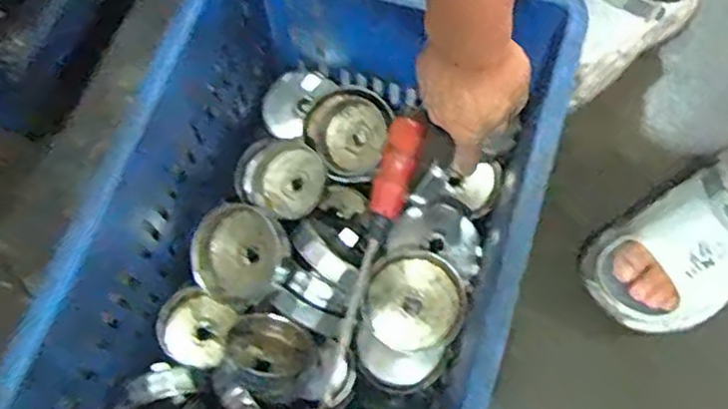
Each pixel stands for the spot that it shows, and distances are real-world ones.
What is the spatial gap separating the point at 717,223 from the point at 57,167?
756mm

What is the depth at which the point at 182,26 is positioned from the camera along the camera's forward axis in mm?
565

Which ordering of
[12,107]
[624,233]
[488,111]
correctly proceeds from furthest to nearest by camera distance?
1. [12,107]
2. [624,233]
3. [488,111]

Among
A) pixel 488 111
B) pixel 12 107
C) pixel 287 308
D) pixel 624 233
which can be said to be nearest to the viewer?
pixel 488 111

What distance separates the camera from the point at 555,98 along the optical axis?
0.531 m

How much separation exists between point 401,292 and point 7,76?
542mm

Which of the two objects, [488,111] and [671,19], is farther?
[671,19]

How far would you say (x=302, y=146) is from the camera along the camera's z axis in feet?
2.320

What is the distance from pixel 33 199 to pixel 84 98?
0.460 ft

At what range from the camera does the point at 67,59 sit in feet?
2.779

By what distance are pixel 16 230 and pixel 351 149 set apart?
422 mm

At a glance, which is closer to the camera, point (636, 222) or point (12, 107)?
point (636, 222)

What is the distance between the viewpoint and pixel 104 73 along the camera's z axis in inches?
34.61

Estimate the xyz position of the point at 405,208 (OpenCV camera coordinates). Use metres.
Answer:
(0.041, 0.004, 0.687)

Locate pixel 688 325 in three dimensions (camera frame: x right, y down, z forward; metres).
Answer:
(0.347, 0.130, 0.737)

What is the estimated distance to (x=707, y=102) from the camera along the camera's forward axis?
0.915 metres

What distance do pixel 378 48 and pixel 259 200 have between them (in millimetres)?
207

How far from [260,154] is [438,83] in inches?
9.90

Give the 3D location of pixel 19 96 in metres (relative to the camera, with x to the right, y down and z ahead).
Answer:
(-0.416, -0.131, 0.832)

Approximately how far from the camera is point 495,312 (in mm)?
486

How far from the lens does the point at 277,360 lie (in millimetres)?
643

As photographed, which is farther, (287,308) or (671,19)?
(671,19)

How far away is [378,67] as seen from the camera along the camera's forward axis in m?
0.773
